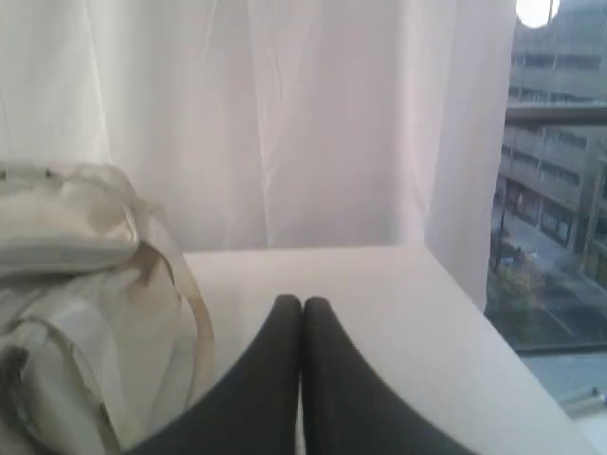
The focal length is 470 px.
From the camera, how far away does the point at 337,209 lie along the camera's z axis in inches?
28.71

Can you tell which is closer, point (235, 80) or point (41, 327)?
point (41, 327)

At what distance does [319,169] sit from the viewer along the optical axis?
70.7 cm

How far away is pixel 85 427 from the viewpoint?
0.268 m

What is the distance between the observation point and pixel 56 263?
31.5 cm

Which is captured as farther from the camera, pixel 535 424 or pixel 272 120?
pixel 272 120

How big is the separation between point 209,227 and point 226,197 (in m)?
0.056

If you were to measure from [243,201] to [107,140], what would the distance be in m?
0.212

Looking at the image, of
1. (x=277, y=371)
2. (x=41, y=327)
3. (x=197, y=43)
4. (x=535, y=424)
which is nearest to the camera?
(x=277, y=371)

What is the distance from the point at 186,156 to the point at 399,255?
1.165 feet

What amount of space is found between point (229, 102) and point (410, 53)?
26.3cm

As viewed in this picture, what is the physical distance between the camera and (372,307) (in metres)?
0.576

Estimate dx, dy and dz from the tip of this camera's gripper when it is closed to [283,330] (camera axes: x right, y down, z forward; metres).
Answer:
(-0.003, -0.006, -0.024)

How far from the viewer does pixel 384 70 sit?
660 mm

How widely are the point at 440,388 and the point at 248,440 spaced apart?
0.422 m

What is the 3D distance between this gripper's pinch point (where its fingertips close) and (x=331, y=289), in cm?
51.1

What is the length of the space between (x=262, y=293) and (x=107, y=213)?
0.908 feet

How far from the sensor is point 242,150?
0.691 metres

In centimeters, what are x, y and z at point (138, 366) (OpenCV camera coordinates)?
(-12.8, 12.5, 36.8)

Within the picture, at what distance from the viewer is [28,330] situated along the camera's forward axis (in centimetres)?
25.5

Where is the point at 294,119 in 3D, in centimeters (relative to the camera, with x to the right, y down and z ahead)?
(-1.1, -12.6, 67.9)

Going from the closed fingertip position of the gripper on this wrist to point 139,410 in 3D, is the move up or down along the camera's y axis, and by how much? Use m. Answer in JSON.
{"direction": "down", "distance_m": 0.117}

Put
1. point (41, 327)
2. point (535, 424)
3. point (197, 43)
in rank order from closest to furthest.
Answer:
point (41, 327), point (535, 424), point (197, 43)

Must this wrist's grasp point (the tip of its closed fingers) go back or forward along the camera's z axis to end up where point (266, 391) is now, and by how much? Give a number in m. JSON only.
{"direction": "back", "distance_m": 0.046}

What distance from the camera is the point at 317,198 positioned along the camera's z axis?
28.43 inches

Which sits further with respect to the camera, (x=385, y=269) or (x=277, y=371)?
(x=385, y=269)

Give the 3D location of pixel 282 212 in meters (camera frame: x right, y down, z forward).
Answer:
(-0.031, 0.009, 0.727)
